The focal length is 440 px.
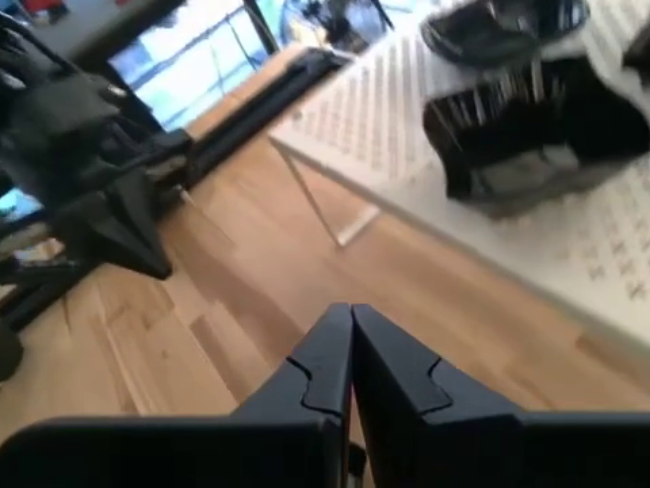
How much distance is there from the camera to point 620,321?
0.579ft

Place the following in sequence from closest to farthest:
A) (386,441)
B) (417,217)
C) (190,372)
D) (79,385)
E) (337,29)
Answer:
(386,441), (417,217), (190,372), (79,385), (337,29)

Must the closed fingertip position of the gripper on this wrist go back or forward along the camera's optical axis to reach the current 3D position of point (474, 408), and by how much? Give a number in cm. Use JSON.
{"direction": "back", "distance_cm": 5.1}

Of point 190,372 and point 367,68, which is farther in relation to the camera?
point 190,372

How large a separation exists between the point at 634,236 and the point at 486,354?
0.569 feet

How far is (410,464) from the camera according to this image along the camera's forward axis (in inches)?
2.42

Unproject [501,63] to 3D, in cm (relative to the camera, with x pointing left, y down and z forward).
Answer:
(-11.6, -11.9, 28.9)

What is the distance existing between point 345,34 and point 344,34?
0.011 m

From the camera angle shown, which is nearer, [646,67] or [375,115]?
[646,67]

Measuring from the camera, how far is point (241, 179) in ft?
2.030

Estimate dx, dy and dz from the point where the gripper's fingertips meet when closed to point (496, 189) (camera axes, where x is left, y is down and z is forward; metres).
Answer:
(-0.068, -0.043, 0.088)

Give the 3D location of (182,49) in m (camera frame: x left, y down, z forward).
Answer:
(1.059, -1.437, 3.203)

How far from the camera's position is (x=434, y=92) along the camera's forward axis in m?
0.321

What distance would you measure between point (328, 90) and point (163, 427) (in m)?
0.375

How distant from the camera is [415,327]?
382 millimetres

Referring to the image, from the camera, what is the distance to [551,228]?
8.43 inches

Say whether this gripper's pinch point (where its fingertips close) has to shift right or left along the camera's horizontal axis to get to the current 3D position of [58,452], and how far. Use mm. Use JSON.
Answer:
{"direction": "left", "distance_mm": 29}

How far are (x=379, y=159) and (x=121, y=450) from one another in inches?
10.88

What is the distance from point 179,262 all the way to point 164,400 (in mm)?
185

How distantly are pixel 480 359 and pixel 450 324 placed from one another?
0.038 meters

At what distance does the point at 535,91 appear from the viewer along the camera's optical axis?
9.43 inches

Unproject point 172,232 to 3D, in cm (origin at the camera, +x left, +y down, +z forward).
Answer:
(21.2, -1.6, 60.4)

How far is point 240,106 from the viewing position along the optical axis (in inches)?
28.50

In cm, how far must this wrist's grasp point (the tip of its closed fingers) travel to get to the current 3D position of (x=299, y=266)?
36.9

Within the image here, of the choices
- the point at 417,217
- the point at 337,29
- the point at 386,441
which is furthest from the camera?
the point at 337,29

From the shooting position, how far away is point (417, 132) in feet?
0.984

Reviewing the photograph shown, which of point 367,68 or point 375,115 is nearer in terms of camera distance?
point 375,115
